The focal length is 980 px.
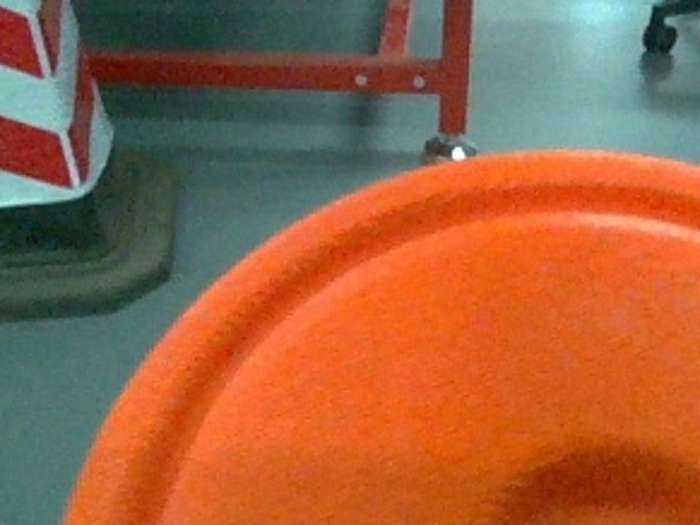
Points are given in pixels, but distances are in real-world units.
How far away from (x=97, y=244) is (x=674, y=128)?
0.92 meters

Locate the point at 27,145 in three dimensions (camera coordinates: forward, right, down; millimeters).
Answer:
(1095, -359, -130)

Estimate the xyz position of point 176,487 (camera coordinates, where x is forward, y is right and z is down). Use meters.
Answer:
(0.083, -0.015, 0.019)

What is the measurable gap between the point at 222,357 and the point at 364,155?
4.540 feet

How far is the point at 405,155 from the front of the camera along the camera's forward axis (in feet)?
4.80

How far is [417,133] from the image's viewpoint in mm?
1518

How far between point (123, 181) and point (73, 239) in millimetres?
134

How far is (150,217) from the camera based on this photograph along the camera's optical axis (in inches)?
48.85

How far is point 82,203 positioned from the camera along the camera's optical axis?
1.14 m

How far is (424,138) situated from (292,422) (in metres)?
1.45

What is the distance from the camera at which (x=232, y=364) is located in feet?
0.28

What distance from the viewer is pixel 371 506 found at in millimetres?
80

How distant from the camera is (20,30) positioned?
1.04 m

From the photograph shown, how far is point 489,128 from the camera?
153.6cm

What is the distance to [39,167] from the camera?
1.11m

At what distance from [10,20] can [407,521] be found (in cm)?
106.4

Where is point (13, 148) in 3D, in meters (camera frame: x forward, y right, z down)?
(1.093, -0.374, -0.127)

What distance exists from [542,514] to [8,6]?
1068 millimetres
